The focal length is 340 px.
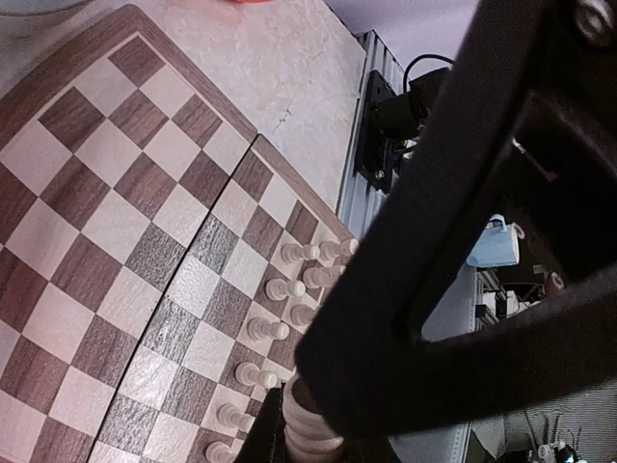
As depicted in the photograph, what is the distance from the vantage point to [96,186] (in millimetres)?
158

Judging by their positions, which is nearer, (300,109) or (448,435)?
(300,109)

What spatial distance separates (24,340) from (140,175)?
11.1cm

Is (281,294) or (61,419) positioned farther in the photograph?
(281,294)

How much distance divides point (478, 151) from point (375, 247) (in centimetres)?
1.9

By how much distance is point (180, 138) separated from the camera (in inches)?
7.97

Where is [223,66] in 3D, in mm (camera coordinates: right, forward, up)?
(-76, 268, 145)

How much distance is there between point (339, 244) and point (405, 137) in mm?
220

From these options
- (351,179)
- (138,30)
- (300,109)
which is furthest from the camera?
(351,179)

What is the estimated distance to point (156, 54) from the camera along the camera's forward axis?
0.634 ft

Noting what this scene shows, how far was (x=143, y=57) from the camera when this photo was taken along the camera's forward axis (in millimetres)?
186

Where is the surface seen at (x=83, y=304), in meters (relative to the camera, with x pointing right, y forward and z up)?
(-0.115, 0.144, -0.037)

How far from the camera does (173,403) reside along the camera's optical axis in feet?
0.56

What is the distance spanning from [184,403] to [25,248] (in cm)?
12.3

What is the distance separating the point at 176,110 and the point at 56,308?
0.463ft

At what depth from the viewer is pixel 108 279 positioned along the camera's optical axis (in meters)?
0.16

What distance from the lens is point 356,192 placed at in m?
0.39

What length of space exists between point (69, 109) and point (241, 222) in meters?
0.13

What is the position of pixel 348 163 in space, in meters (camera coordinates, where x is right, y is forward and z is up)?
(0.045, 0.391, 0.080)

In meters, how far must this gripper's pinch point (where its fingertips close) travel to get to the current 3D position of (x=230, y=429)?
0.14

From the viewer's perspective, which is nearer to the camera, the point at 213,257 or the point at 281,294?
the point at 213,257

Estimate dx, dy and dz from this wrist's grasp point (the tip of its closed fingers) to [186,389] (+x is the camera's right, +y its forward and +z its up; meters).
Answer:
(-0.074, 0.084, -0.042)

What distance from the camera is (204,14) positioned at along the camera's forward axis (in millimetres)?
258

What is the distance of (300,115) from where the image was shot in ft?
1.11

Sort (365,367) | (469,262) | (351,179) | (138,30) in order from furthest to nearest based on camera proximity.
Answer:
1. (469,262)
2. (351,179)
3. (138,30)
4. (365,367)

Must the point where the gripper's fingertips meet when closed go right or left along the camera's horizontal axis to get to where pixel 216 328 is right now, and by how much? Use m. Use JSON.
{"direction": "left", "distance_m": 0.059}

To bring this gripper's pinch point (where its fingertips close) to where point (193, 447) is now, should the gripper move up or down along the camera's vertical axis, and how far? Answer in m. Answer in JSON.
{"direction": "down", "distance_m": 0.080}
